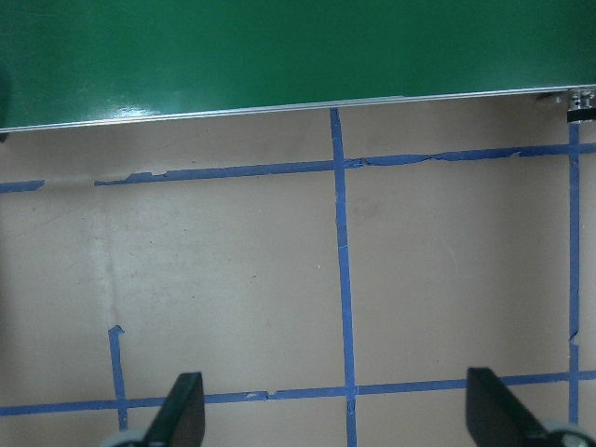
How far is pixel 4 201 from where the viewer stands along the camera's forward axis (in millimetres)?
447

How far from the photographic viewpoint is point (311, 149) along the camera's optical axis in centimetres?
44.1

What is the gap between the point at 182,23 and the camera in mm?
362

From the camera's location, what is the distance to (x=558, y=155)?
17.35 inches

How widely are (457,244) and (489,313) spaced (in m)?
0.082

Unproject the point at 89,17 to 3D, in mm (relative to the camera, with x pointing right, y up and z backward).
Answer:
(-179, 173, -362)

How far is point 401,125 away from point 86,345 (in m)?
0.407

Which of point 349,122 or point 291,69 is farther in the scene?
point 349,122

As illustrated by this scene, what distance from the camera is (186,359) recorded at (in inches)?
18.29

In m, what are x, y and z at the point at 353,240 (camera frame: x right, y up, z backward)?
(0.054, -0.019, -0.451)

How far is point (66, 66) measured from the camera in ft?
1.198

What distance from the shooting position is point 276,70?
36.4 cm

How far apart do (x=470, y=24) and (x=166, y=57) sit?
258 mm

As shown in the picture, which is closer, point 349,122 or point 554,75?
point 554,75

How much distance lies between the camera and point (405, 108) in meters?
0.437

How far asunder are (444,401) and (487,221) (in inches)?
7.92

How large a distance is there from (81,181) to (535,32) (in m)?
0.448

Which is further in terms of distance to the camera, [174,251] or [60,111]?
[174,251]

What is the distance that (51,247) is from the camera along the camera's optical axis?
452 millimetres

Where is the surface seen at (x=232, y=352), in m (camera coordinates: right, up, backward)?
(-0.075, -0.140, -0.463)

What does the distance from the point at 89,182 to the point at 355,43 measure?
297mm
